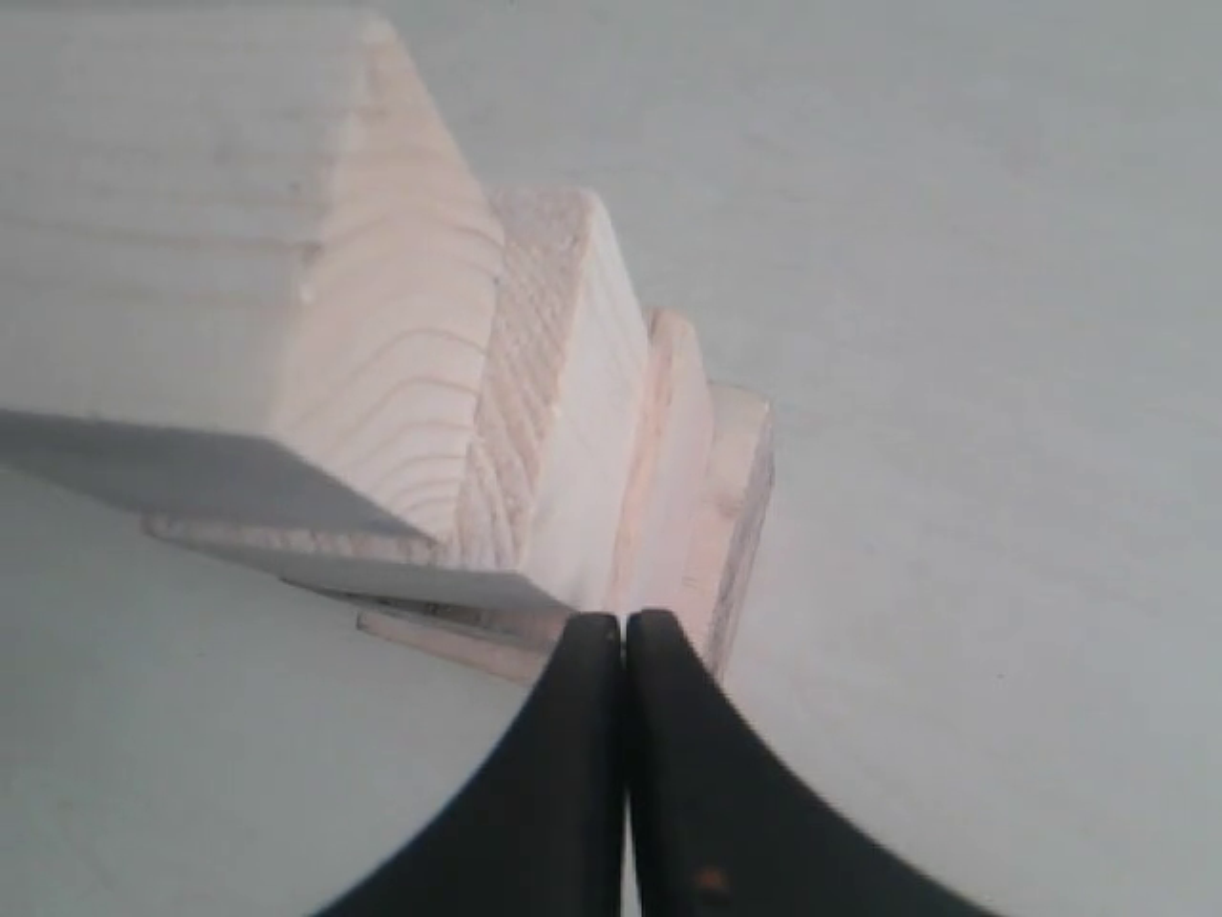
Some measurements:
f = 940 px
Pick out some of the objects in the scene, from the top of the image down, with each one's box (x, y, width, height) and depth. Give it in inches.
wooden block: [0, 10, 504, 533], 2.9 in
wooden block: [147, 189, 500, 422], 4.3 in
wooden block: [605, 309, 109, 306], 6.6 in
wooden block: [672, 386, 101, 290], 8.4 in

